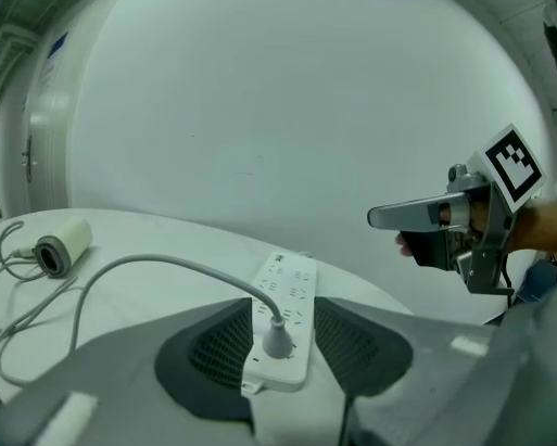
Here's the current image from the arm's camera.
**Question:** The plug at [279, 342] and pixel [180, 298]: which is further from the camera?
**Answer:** pixel [180, 298]

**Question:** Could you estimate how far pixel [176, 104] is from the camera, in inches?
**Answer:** 14.2 in

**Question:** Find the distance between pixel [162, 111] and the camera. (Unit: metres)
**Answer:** 0.365 m

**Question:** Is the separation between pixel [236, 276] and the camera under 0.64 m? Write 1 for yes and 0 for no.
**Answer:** 1

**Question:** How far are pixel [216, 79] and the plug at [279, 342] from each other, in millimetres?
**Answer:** 567 mm

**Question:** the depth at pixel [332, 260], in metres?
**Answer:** 0.497 m

